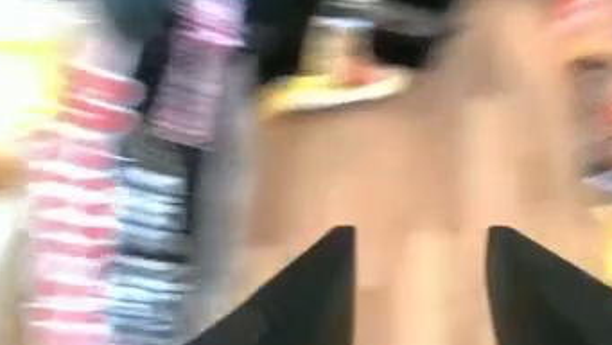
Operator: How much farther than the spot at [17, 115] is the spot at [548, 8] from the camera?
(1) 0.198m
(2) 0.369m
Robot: 1
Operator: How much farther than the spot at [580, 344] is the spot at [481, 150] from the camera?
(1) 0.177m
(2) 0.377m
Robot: 2
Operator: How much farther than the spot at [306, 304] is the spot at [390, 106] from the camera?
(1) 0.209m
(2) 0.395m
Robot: 2
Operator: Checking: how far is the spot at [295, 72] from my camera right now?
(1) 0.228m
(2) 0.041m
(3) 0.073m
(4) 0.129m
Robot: 1
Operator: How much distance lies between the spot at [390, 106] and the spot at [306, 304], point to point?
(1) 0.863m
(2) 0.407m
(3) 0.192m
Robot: 2
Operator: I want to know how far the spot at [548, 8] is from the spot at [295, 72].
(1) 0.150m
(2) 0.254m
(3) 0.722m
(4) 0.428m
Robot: 4
